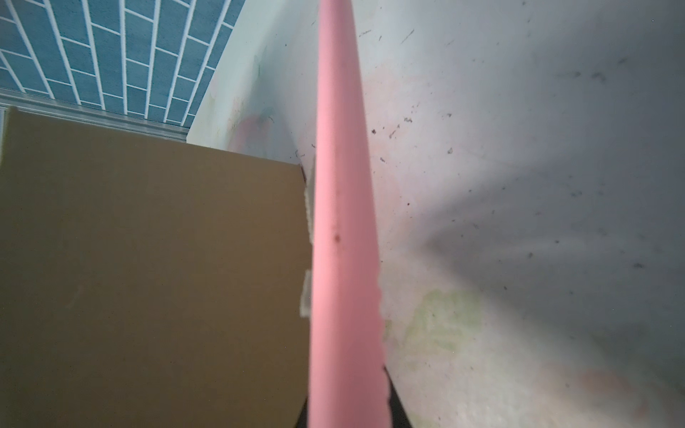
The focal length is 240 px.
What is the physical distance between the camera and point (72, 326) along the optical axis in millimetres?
102

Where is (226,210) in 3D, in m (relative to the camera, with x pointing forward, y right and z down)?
(0.166, -0.085, -0.009)

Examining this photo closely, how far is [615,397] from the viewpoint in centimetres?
8.1

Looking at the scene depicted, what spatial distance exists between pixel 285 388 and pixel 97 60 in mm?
664

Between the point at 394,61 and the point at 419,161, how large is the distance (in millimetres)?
64

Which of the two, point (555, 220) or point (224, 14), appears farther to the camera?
point (224, 14)

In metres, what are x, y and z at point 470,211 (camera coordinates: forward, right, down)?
(0.115, 0.058, -0.006)

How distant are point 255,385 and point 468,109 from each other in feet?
0.573

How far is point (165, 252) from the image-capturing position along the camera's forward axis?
0.440 feet

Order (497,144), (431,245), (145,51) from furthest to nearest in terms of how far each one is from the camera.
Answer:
1. (145,51)
2. (431,245)
3. (497,144)

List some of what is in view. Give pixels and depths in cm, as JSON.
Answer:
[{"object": "box", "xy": [148, 277], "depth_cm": 12.5}]

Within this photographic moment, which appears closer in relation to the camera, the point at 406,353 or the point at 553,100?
the point at 553,100

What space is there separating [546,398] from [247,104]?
1.287 feet

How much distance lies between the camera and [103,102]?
577mm

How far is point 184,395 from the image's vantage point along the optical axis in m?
0.115

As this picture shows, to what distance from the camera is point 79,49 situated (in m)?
0.436

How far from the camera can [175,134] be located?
0.713 m

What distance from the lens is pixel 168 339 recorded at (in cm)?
11.9
